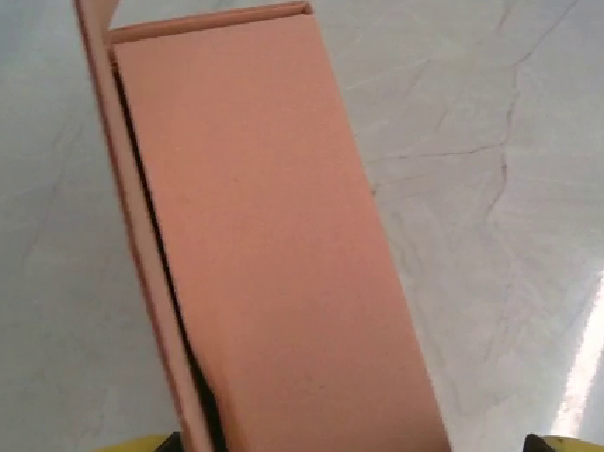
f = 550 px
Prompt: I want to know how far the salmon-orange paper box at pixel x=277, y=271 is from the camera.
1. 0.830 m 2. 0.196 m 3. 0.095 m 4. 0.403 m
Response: 3

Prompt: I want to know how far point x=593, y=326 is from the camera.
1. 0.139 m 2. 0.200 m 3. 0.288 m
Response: 2

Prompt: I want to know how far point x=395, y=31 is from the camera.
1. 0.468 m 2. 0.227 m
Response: 2

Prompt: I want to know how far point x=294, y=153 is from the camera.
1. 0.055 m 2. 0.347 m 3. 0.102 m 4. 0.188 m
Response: 3

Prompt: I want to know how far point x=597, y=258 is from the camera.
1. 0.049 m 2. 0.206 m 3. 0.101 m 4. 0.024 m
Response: 2

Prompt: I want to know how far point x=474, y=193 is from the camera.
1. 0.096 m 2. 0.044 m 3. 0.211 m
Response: 3

